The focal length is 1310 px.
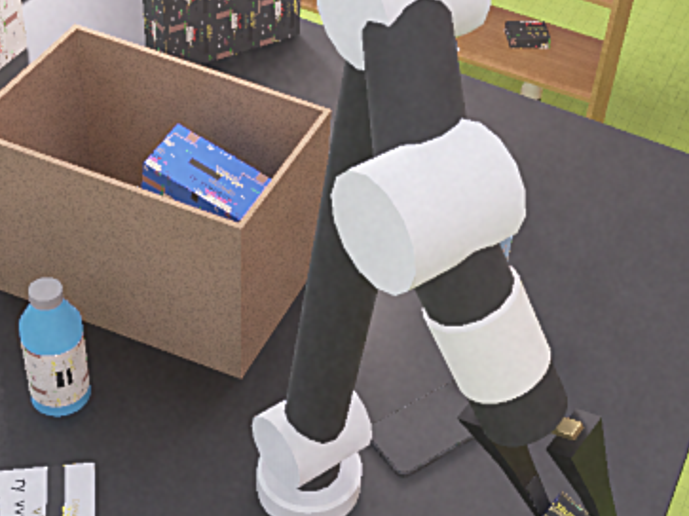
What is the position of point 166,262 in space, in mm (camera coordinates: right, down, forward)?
(-173, 4, 1325)

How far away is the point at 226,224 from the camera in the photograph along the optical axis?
125.0 cm

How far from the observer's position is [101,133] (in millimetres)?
1542

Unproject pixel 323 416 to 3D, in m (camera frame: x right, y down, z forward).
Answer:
(-0.017, 0.140, 1.172)

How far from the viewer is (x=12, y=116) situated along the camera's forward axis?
1.39m

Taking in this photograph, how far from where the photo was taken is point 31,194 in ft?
4.40

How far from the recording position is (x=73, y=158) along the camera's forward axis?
1540 millimetres

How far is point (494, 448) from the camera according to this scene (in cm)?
89.2

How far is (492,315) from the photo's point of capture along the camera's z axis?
2.527 feet

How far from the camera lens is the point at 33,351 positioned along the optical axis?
50.93 inches

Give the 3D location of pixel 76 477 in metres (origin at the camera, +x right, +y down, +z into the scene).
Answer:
(-0.250, 0.207, 1.291)

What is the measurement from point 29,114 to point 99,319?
0.743 feet

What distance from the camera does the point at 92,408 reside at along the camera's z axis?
136.7cm
